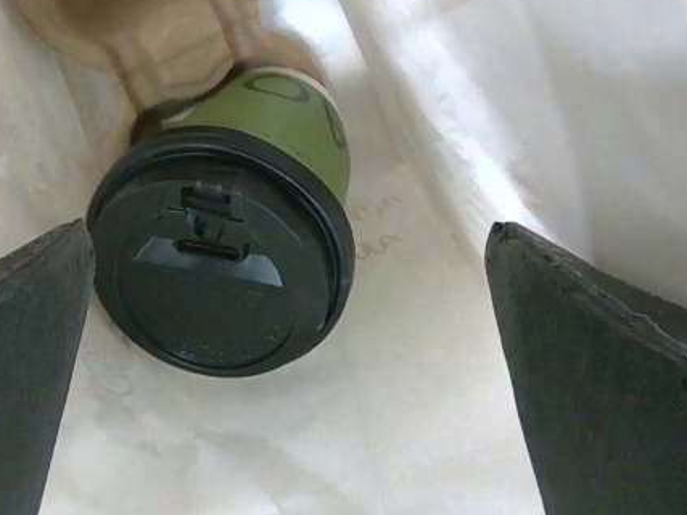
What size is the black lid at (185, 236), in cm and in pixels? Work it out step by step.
Actual size ~ 8.3 cm
Opposite edges: (96, 192), (338, 313)
Apparent size = sqrt((338 - 96)**2 + (313 - 192)**2) = 271 px
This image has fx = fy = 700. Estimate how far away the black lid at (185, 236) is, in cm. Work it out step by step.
Distance from the camera = focal length * actual size / apparent size = 700 * 8.3 / 271 = 21.4 cm
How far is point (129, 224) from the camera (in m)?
0.212
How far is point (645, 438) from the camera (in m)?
0.083
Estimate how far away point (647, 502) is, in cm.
8.2
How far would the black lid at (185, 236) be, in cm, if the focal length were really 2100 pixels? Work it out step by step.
Distance from the camera = focal length * actual size / apparent size = 2100 * 8.3 / 271 = 64.3 cm
